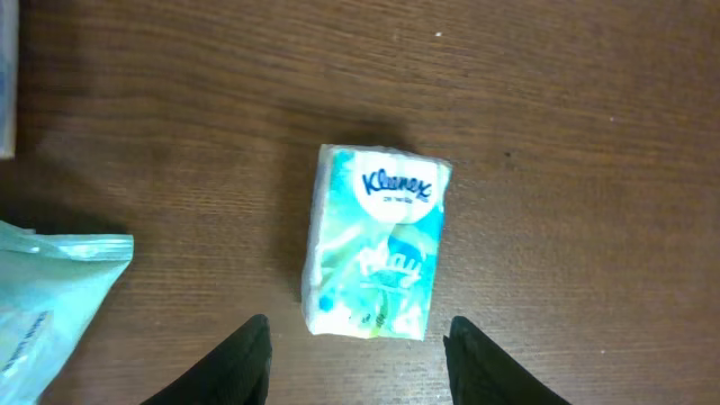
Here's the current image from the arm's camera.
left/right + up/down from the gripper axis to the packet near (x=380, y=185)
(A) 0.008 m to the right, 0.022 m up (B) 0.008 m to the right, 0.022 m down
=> A
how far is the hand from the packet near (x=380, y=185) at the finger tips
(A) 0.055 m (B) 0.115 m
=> A
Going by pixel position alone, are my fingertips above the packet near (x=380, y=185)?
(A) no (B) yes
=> A
